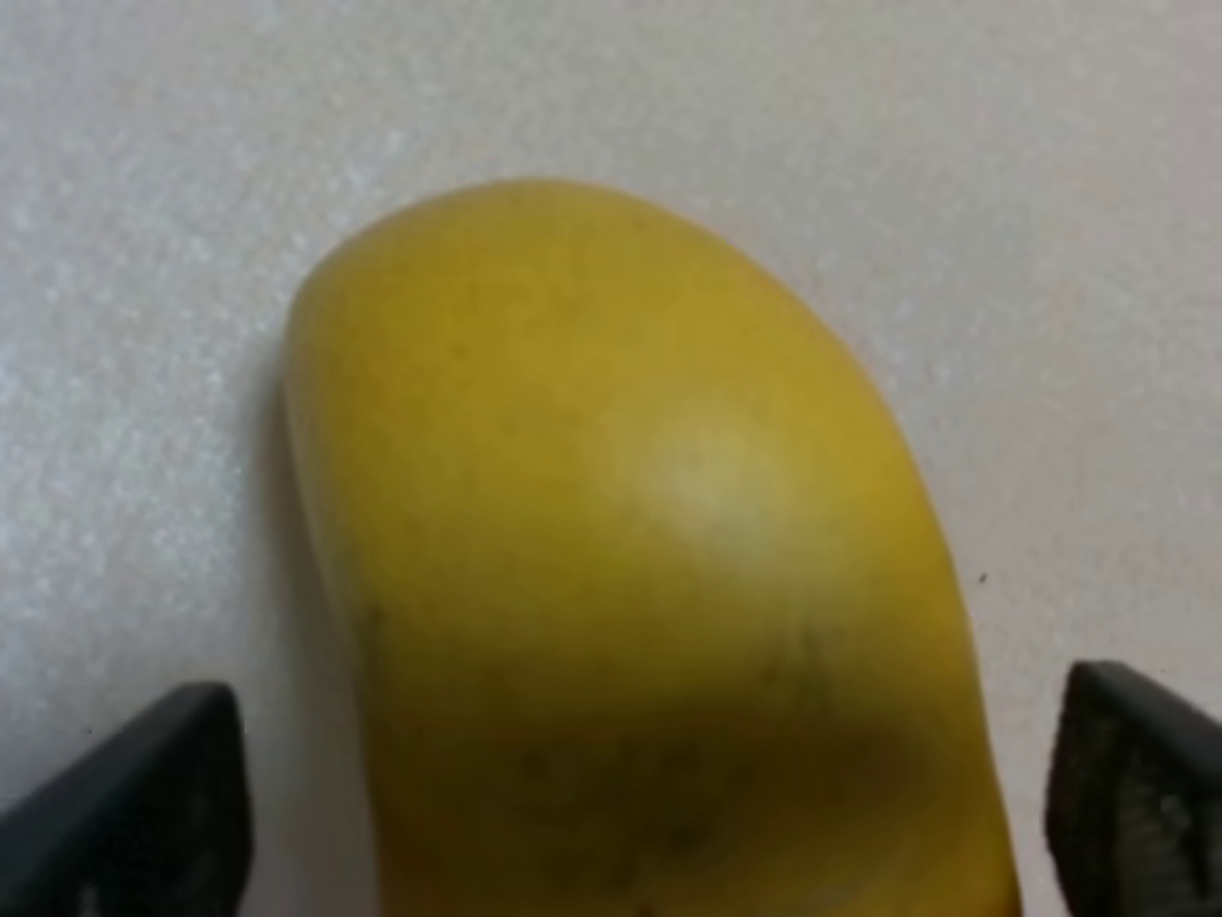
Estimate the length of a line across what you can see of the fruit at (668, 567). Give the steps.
Physical size ≈ 4.9 cm
Edges: (344, 632), (932, 515)
Size in the image = √((932 − 344)² + (632 − 515)²) = 600 px
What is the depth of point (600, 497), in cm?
8.6
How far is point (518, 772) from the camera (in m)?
0.088
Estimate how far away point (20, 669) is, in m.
0.135
